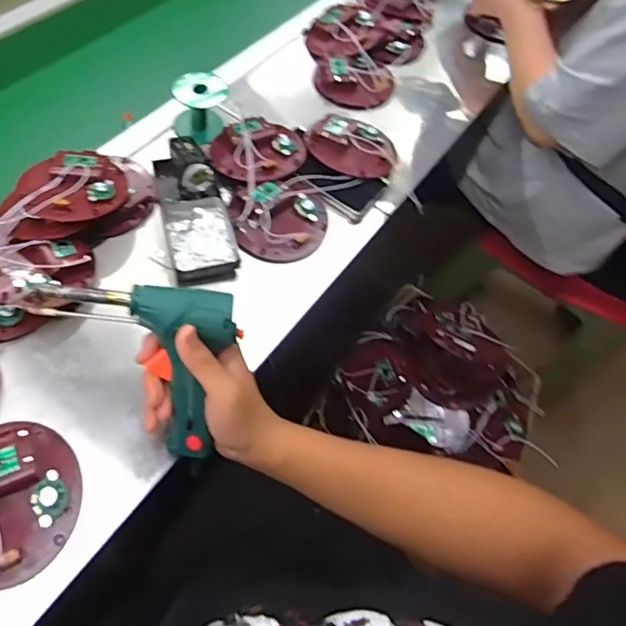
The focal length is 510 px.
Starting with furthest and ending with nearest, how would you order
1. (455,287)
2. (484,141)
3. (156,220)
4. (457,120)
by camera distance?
1. (455,287)
2. (484,141)
3. (457,120)
4. (156,220)

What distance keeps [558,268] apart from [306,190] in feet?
1.928

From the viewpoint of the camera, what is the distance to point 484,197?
982 mm

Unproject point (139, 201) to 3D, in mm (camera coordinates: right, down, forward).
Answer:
(-206, -134, 567)

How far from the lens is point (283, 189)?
612mm

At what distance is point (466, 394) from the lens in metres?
0.897

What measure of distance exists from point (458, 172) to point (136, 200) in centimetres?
62.7

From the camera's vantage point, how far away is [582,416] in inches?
70.67

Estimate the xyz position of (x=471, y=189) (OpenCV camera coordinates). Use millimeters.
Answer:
(281, -239, 991)

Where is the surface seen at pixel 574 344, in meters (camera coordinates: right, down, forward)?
(0.732, 0.057, 1.720)

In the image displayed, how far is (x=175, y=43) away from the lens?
40.03 inches

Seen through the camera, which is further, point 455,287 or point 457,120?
point 455,287

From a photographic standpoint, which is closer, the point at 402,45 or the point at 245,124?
the point at 245,124

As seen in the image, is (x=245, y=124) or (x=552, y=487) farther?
(x=552, y=487)

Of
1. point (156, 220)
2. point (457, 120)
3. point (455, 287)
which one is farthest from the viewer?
point (455, 287)

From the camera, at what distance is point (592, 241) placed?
957 mm

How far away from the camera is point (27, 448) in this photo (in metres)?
0.433

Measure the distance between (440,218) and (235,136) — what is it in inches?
21.17

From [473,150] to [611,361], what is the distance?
982mm

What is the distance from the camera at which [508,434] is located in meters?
0.929

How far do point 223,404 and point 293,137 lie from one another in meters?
0.387

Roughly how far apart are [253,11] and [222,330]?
3.208ft

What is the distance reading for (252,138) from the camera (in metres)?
0.632
